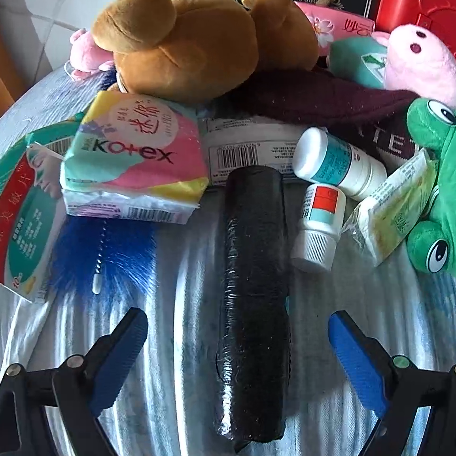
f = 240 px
Q1. To hold on to the Kotex pack with a single half-width crop, which side should I cut away, right or left?
A1. Right

Q2. Scanning this photo from bottom to top, which of the black wrapped roll or the Kotex pack do you reach last?
A2. The Kotex pack

Q3. If I tell a helper to swap the Kotex pack with the black wrapped roll, in which direction would they carry the Kotex pack across the image, left or right?
A3. Right

